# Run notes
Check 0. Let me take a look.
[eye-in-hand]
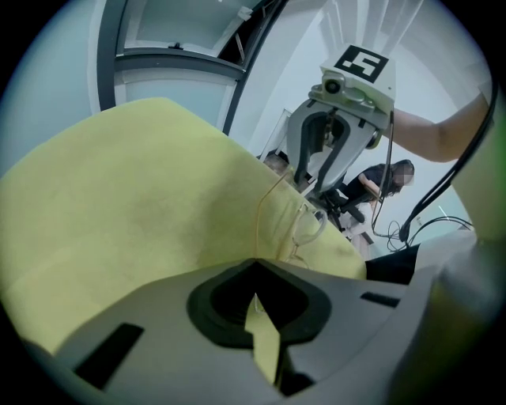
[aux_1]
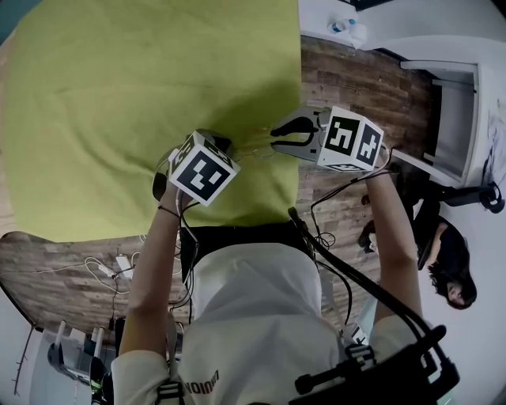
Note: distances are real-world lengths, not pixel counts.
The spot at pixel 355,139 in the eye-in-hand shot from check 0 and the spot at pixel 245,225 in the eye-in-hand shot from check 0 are 14.4 centimeters apart.
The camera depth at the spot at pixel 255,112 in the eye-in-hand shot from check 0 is 76.0 centimeters.
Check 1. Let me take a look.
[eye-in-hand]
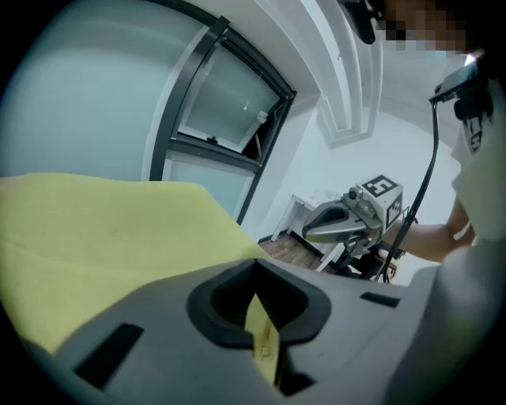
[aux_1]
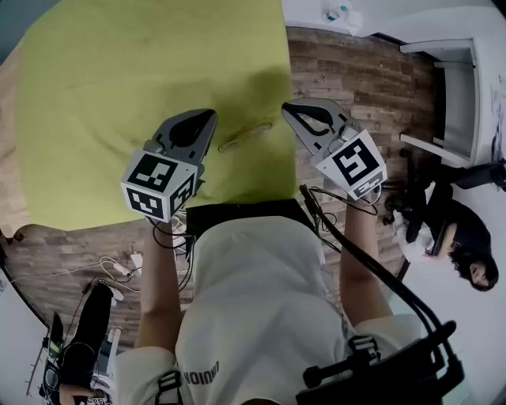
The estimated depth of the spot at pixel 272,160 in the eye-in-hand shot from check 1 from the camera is 105.2 centimeters.
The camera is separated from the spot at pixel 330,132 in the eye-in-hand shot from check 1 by 134.0 centimeters.
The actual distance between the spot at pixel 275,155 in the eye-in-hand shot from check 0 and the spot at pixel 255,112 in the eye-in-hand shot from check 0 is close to 94.2 centimeters.
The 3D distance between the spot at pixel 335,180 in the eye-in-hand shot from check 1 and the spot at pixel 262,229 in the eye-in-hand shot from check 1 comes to 133.5 centimeters.
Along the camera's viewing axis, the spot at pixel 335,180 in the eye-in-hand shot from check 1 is 157.2 centimeters out.
